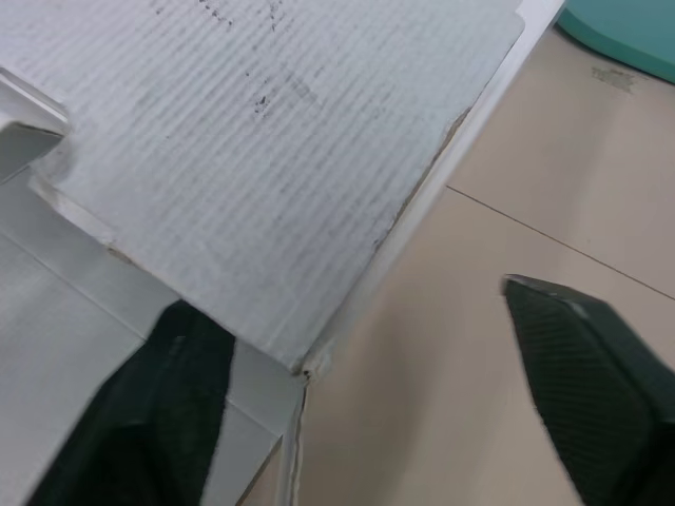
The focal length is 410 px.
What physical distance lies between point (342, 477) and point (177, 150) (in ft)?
0.349

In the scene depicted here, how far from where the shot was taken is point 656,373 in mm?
62

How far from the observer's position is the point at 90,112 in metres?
0.074

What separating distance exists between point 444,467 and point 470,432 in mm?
14

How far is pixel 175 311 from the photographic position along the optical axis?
0.268 feet

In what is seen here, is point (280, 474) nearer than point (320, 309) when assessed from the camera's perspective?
No

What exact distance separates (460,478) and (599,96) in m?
0.225

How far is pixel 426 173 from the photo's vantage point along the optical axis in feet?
0.259

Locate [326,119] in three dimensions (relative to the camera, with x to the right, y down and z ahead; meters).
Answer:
(-0.002, -0.026, 0.081)

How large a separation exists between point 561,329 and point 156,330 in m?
0.074

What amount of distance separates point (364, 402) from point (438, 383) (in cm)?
2.7

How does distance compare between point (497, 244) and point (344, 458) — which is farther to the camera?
point (497, 244)

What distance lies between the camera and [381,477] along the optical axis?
0.130 meters

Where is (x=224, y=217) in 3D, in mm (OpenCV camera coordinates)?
(-20, -7, 72)

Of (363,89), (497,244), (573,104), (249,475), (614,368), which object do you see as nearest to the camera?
(614,368)

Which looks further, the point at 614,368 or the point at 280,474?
the point at 280,474

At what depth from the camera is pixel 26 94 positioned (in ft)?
0.237

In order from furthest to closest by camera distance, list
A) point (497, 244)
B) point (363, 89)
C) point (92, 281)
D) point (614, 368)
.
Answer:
point (497, 244) → point (92, 281) → point (363, 89) → point (614, 368)

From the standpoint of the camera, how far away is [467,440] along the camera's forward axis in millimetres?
137

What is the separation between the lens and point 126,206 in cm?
7.1

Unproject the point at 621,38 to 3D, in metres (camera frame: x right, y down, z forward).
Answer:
(0.181, -0.140, 0.265)

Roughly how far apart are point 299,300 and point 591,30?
284 mm

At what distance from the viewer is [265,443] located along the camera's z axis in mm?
130
